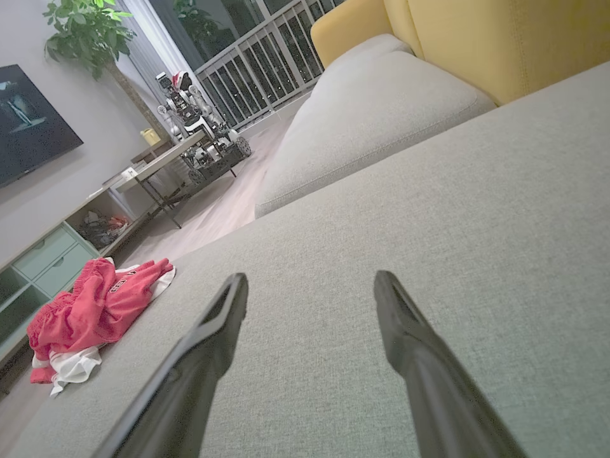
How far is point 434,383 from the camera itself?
0.064 meters

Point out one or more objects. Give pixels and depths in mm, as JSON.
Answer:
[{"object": "garment", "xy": [96, 308], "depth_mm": 434}]

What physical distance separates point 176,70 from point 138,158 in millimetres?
1552

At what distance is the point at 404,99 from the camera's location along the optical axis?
0.738m

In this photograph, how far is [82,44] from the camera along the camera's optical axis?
119.43 inches

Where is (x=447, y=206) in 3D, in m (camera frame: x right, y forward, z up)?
(0.130, 0.288, 0.020)

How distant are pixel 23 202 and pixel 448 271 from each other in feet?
9.880

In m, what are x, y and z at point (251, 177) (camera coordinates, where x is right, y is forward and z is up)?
(-0.429, 2.553, 0.411)

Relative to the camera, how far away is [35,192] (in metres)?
2.387

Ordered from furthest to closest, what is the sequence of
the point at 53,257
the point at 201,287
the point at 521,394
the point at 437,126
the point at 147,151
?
the point at 147,151 > the point at 53,257 > the point at 437,126 > the point at 201,287 > the point at 521,394

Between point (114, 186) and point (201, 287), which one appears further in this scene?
point (114, 186)

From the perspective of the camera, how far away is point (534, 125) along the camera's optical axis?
330mm

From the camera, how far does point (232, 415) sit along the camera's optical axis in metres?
0.233

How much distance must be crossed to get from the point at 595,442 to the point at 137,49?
4671mm

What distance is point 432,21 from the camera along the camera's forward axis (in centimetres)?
100.6

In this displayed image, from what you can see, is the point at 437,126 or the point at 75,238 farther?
the point at 75,238

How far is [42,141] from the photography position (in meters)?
2.507

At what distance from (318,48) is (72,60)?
7.963ft
